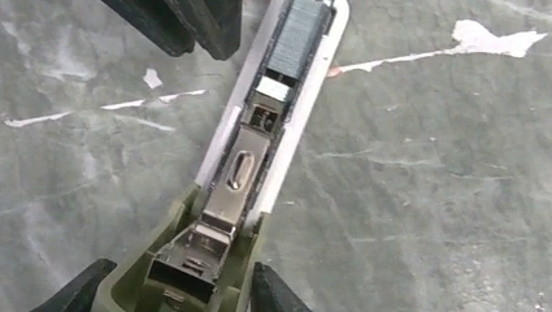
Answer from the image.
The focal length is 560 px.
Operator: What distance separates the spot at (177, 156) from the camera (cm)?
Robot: 21.8
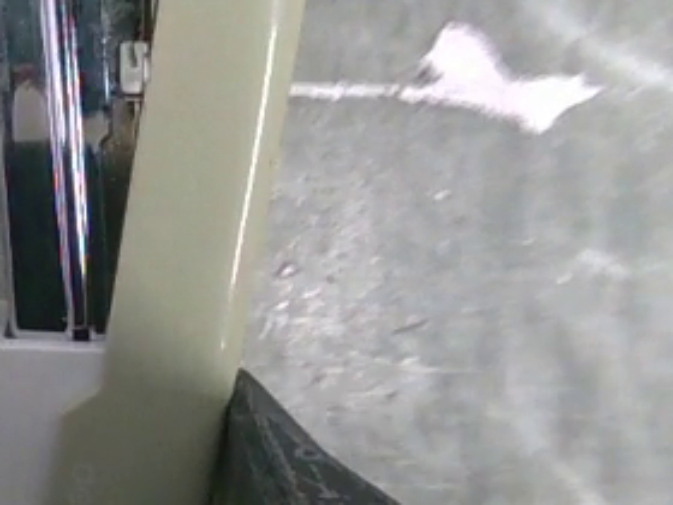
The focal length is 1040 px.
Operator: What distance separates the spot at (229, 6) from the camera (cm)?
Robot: 11.5
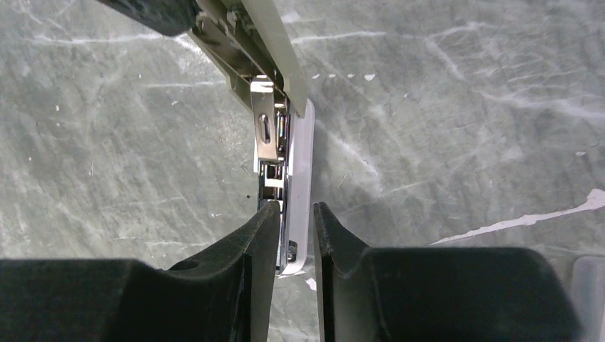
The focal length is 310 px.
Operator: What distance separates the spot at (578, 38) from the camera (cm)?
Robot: 15.3
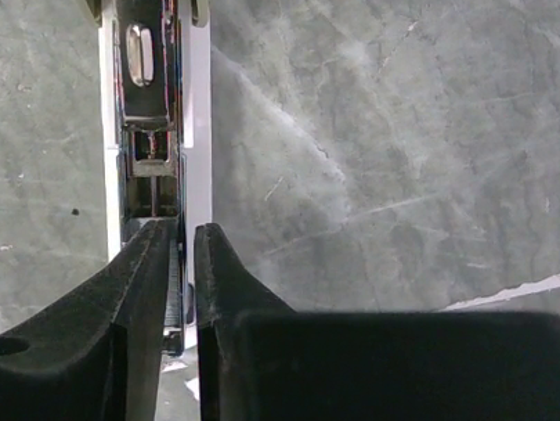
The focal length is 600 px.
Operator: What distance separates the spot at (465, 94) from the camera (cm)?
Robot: 17.7
